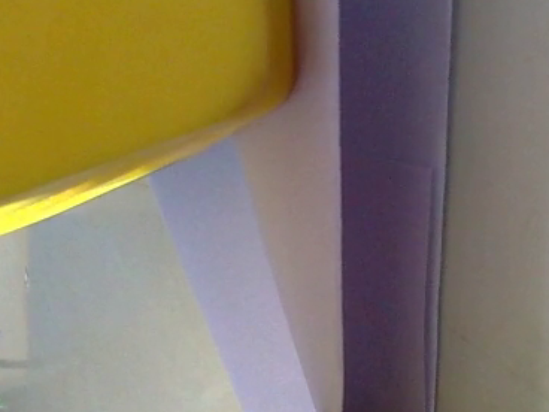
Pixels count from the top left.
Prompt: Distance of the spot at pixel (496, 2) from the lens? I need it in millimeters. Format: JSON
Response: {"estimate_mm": 66}

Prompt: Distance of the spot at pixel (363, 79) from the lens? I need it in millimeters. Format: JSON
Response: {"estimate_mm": 78}

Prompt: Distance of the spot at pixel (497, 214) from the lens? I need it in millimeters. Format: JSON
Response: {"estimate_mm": 69}

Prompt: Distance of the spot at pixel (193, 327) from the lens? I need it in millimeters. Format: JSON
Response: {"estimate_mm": 136}

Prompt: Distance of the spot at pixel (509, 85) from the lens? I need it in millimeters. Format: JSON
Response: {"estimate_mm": 66}

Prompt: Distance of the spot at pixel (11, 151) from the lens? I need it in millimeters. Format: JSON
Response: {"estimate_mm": 45}

